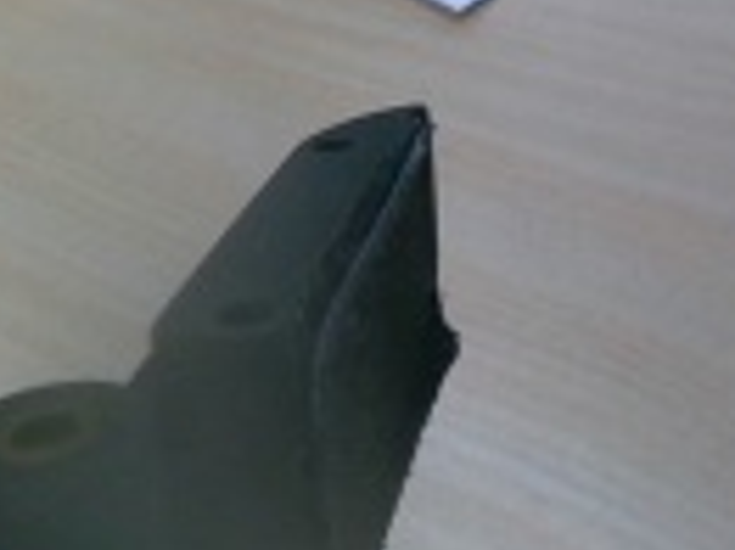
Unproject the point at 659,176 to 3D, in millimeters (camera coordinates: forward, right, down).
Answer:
(180, 44, -14)

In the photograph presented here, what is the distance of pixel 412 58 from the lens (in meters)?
0.210

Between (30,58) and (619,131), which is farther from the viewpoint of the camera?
(30,58)

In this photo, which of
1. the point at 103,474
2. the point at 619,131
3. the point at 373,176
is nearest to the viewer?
the point at 103,474

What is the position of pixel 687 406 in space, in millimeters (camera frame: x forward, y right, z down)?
(156, 41, 17)

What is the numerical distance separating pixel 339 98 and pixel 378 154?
116 millimetres

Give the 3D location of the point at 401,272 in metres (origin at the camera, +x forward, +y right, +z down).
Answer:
(0.092, 0.003, 0.000)

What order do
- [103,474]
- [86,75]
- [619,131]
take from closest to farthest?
[103,474] → [619,131] → [86,75]

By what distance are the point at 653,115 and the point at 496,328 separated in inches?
1.78

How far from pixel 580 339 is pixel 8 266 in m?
0.089

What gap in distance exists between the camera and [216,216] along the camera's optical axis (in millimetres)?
198

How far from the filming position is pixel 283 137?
206 mm

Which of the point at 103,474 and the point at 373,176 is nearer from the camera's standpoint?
the point at 103,474

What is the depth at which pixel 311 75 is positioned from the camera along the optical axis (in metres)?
0.214

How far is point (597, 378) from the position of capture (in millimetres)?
162

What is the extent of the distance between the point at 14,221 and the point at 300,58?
5.2 cm

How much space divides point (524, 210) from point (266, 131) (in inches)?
1.91

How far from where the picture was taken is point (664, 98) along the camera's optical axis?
0.624ft

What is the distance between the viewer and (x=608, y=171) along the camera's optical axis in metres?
0.184

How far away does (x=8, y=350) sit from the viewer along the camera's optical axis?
0.192 metres

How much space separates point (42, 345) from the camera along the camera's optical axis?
191 mm

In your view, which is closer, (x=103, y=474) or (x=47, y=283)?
(x=103, y=474)
